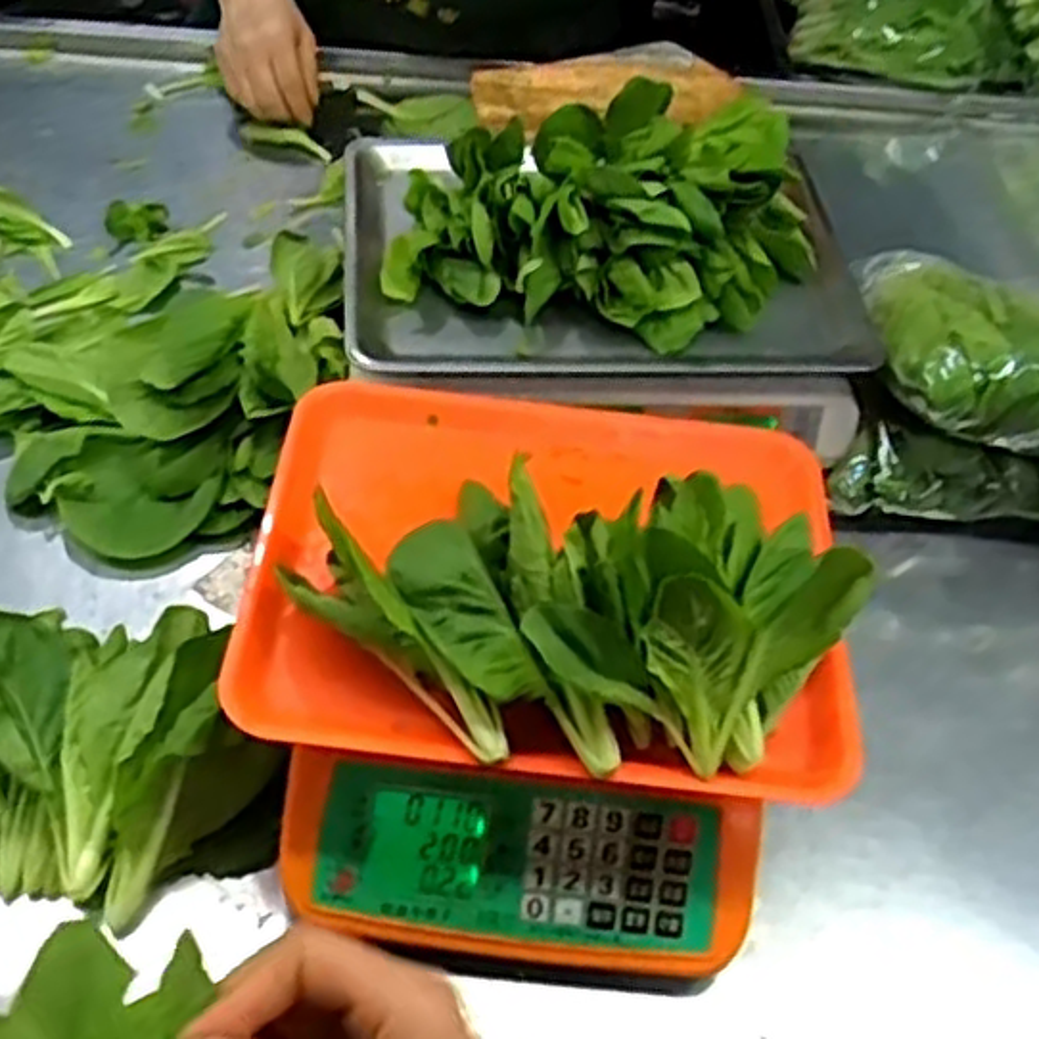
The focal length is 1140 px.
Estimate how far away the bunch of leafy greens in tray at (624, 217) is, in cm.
73.1
